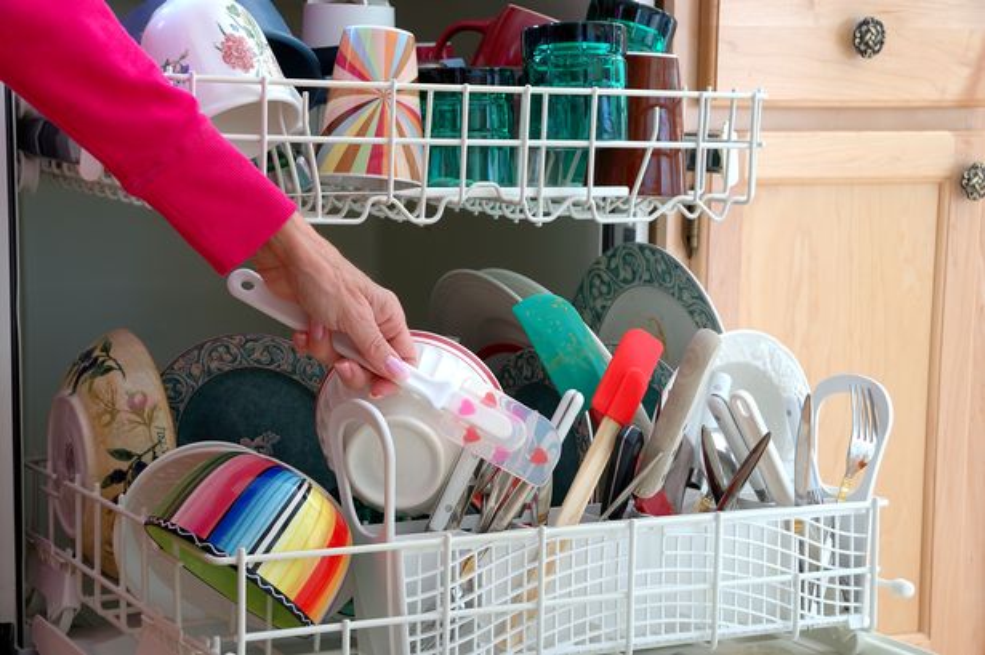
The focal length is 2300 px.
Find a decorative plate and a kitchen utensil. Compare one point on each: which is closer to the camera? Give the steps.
Decorative plate: at (250, 399), depth ≈ 197.4 cm
Kitchen utensil: at (462, 401), depth ≈ 163.7 cm
Comparison: 163.7 < 197.4
Closer to the camera: kitchen utensil
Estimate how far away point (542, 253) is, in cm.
226.5
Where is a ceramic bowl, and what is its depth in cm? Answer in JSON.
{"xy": [106, 429], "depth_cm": 180.7}
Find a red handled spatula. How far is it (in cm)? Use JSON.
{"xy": [614, 413], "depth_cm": 167.8}
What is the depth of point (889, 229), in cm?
232.1
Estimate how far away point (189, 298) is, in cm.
232.2
